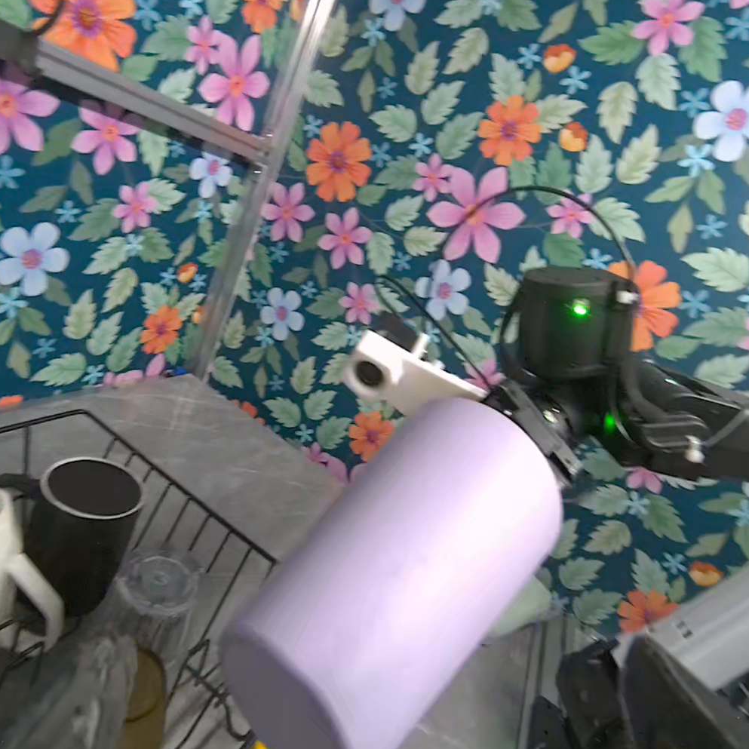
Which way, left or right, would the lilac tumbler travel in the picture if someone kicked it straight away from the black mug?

right

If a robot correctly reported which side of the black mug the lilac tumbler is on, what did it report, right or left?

right

